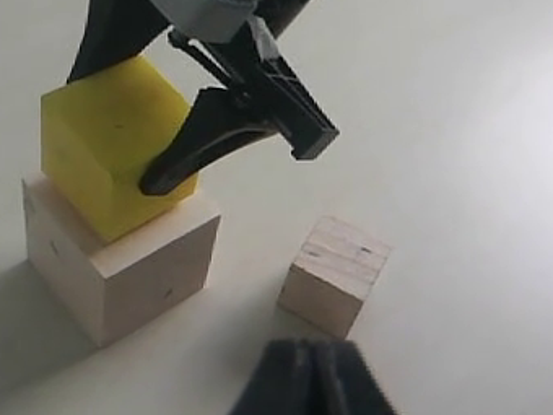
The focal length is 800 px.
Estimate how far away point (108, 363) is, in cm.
46.5
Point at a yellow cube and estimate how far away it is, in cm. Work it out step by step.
Pixel: (121, 116)
Opposite edges: (85, 78), (154, 215)
Span in pixels = sqrt((154 - 85)^2 + (215 - 78)^2) = 153 px
True span: about 7.7 cm
Distance from the camera = focal length * true span / span in pixels = 800 * 7.7 / 153 = 40.3 cm
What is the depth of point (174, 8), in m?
0.329
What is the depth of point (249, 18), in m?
0.342
